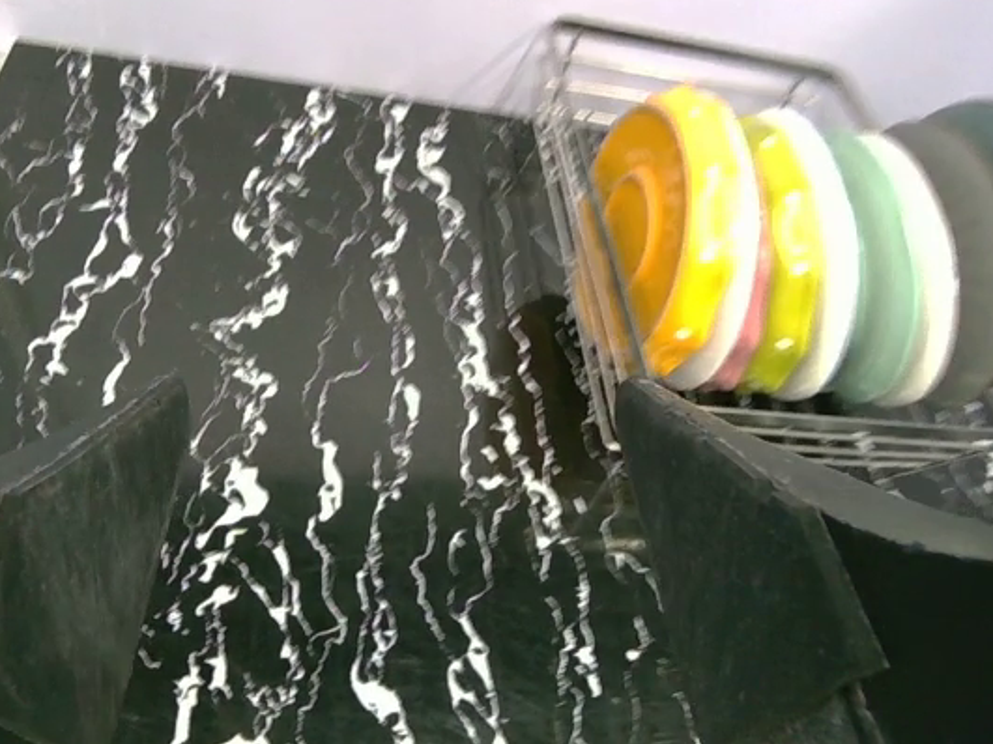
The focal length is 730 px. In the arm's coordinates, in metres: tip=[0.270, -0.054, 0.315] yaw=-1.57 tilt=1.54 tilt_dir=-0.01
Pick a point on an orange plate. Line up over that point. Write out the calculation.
Orange plate: at (681, 217)
Spot straight below the gripper: (287, 699)
Gap right in the image: about 0.187 m
Gap up in the image: about 0.228 m
Image right, in the arm's axes = (cos(yaw), sin(yaw)) = (cos(-1.57), sin(-1.57)) = (0.001, -1.000)
Image up, in the arm's axes = (-sin(yaw), cos(yaw)) = (1.000, 0.001)
Move = gap right * image right + gap up * image up = 0.187 * (0.001, -1.000) + 0.228 * (1.000, 0.001) = (0.228, -0.187) m
Target = tip + move = (0.270, -0.054) + (0.228, -0.187) = (0.498, -0.241) m
Distance to move = sqrt(0.228^2 + (-0.187)^2) = 0.295 m
Lined up to begin with (within 0.02 m)? 0.295 >= 0.02, so no
